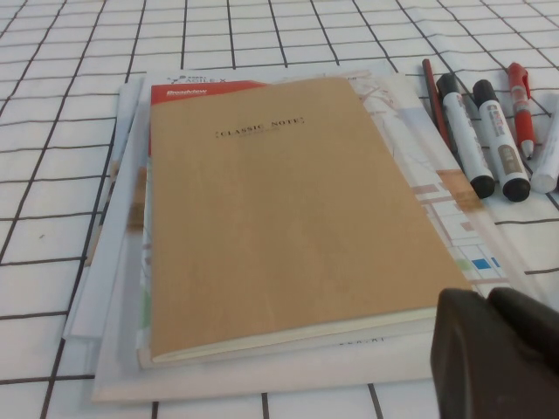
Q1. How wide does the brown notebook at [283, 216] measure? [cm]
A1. 14.0

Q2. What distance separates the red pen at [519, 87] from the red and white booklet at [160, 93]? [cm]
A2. 28.3

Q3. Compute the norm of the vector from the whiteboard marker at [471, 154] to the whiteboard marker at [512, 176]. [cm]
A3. 3.1

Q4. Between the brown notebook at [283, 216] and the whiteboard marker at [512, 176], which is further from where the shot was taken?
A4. whiteboard marker

